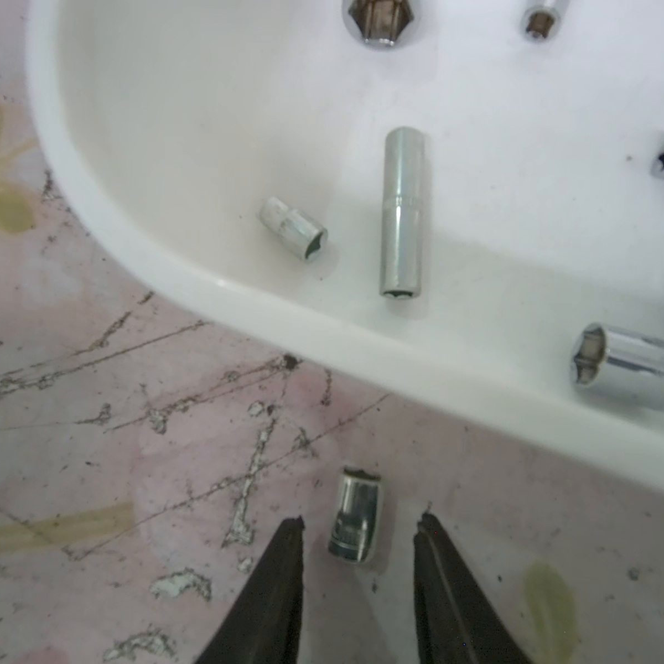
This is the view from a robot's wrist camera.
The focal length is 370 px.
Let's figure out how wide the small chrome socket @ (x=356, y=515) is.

1.2 cm

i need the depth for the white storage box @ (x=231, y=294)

4.8 cm

